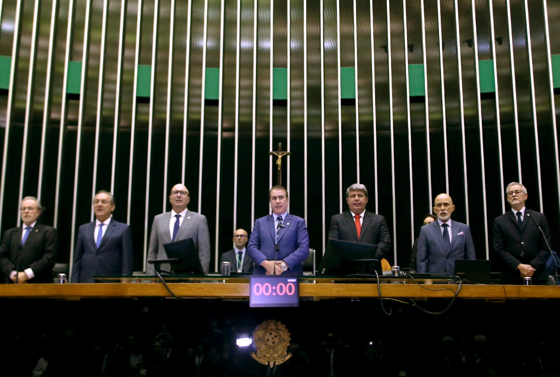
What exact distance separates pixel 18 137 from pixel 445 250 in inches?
204

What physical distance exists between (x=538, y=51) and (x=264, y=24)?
3511 millimetres

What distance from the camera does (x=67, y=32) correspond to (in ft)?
21.6

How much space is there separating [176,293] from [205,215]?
154 inches

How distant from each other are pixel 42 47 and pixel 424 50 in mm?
4900

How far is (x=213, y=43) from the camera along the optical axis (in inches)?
265

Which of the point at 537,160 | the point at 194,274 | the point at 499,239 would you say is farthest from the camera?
the point at 537,160

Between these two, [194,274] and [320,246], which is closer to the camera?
[194,274]

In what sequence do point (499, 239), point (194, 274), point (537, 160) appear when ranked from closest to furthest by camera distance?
point (194, 274), point (499, 239), point (537, 160)

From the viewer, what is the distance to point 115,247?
12.1ft

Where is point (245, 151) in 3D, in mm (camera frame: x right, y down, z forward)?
(-443, -468, 6500)

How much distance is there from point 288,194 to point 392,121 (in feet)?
5.32

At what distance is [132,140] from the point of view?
636 centimetres

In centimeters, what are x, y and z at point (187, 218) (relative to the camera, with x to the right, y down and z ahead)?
(-70, 23, 387)

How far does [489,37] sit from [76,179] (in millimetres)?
5493

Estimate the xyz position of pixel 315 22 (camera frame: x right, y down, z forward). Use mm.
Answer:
(479, -2211, 6805)

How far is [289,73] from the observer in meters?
6.66

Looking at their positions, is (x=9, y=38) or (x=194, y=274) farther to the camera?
(x=9, y=38)

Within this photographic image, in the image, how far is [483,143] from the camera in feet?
20.9

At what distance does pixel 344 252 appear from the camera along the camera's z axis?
2.53m

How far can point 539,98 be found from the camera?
6.35 m

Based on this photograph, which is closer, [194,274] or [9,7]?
[194,274]

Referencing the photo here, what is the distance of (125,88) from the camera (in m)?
6.56
